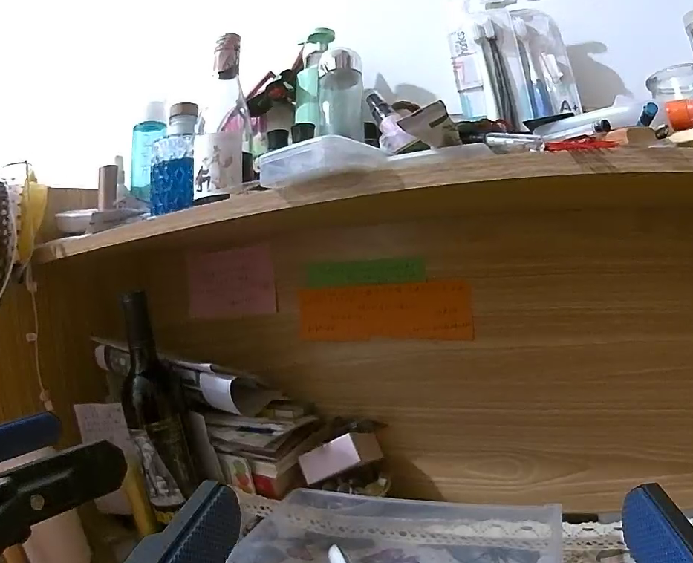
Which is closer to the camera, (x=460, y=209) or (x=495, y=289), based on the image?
(x=460, y=209)

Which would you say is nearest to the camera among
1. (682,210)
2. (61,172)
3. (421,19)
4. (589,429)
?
(682,210)

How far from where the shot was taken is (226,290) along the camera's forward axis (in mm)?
600

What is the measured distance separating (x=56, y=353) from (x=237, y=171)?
0.330 meters

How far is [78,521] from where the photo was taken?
16.38 inches

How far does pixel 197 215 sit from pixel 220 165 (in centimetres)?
5.6

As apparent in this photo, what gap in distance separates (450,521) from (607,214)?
1.125 ft

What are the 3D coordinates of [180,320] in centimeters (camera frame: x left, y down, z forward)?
(24.2, 4.8, 63.8)

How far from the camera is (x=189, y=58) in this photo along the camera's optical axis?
63.5cm

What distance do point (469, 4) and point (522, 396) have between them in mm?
427

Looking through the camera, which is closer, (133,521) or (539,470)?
(539,470)

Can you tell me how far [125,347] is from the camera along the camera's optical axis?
50.8cm

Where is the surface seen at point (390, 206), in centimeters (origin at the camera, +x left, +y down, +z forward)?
(-3.1, -5.7, 34.1)

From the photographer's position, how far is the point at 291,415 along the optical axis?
0.515m

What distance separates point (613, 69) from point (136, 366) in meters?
0.595

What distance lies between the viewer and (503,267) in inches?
17.84

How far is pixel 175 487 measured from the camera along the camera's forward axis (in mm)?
421

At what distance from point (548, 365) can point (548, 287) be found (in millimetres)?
83

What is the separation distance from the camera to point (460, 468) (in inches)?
19.07

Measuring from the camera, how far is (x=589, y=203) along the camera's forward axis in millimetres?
360

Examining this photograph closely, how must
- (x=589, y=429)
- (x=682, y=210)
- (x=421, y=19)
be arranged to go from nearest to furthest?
(x=682, y=210) → (x=589, y=429) → (x=421, y=19)

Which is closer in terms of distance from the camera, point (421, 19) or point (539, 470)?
point (539, 470)

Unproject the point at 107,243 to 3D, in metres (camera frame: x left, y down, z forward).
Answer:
(0.223, -0.043, 0.387)
